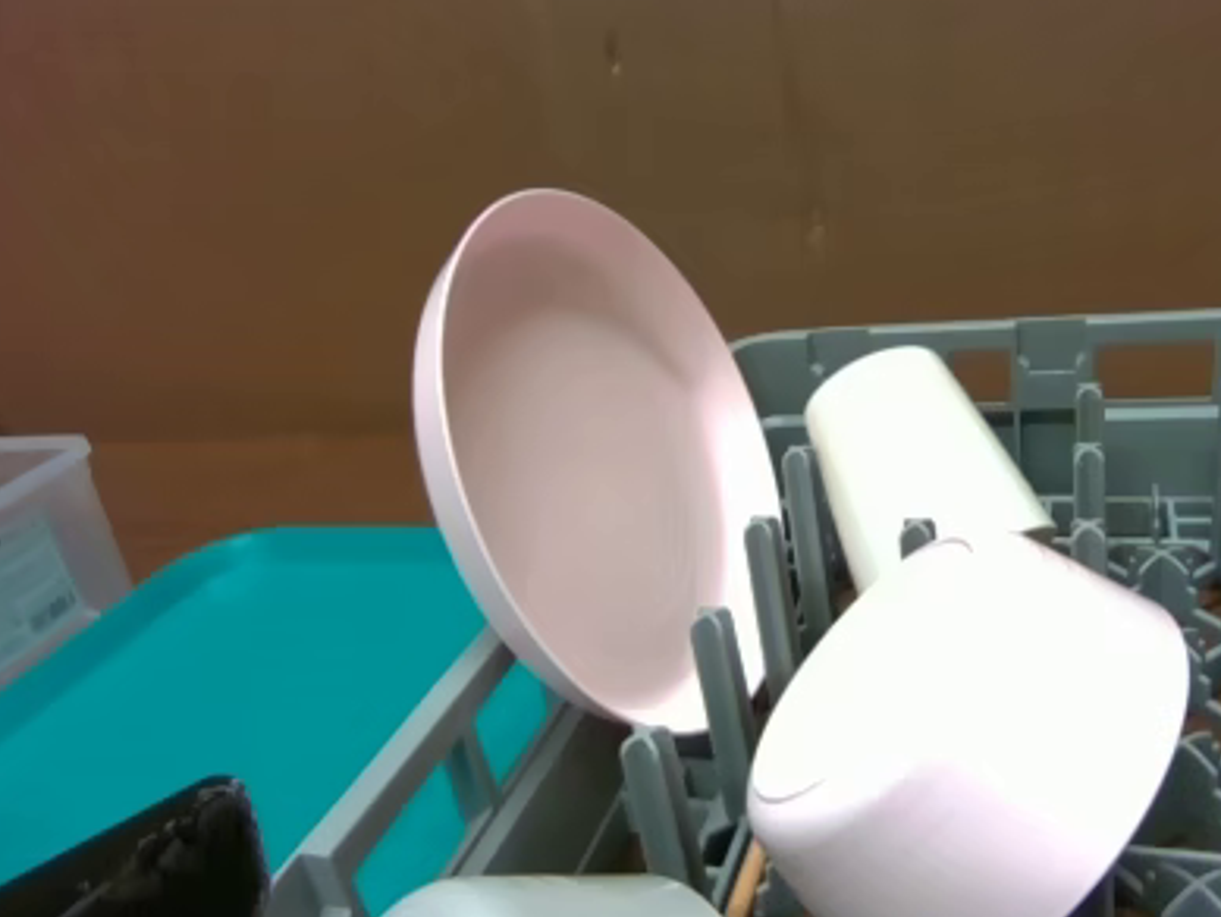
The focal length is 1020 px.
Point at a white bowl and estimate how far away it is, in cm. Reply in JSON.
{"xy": [980, 714], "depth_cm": 20.8}
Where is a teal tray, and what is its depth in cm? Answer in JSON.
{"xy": [255, 670], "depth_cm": 48.0}
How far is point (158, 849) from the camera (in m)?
0.08
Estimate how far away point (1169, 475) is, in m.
0.45
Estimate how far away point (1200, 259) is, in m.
0.53
